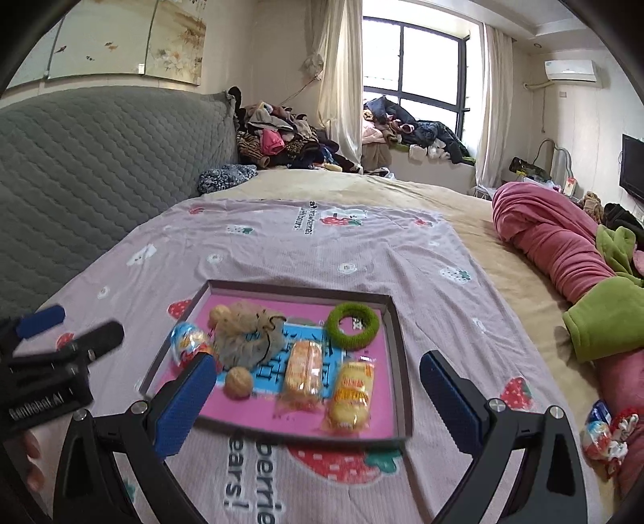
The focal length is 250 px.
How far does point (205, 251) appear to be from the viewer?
508mm

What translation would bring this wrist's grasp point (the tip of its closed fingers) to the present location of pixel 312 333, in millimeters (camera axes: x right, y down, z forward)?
(-12, 36, 213)

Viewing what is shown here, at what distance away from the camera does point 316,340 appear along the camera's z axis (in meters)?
0.333

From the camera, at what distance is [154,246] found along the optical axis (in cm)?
52.4

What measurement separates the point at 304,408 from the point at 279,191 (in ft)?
3.015

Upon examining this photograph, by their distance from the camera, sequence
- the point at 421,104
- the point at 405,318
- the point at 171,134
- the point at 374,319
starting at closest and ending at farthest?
the point at 374,319
the point at 405,318
the point at 171,134
the point at 421,104

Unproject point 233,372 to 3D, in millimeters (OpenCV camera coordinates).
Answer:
(-96, 101, 252)

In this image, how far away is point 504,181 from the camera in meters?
2.181

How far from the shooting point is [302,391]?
23.9cm

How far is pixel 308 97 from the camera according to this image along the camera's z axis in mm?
1970

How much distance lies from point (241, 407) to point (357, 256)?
370mm

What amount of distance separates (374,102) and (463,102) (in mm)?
1361

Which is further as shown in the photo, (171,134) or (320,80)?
(320,80)

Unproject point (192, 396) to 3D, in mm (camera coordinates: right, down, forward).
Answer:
(-53, 47, 85)

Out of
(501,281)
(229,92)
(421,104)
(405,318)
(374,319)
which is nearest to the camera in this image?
(374,319)

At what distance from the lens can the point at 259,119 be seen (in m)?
1.553

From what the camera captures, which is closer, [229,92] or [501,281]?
[501,281]

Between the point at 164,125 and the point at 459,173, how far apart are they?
2.806 meters

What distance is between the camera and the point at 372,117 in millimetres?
2219

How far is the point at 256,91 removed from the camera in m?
1.954

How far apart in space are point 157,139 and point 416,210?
1.072 metres

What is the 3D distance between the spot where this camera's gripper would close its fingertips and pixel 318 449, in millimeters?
156

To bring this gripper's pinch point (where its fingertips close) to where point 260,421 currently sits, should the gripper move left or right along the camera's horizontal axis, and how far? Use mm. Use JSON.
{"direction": "left", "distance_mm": 65}

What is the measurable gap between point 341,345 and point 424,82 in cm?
359.3

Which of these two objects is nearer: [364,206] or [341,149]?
[364,206]

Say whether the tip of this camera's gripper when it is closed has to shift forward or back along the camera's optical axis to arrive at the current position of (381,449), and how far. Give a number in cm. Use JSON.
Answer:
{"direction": "forward", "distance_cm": 7.7}

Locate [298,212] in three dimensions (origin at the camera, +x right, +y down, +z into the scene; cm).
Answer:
(-6.4, -21.2, 73.1)
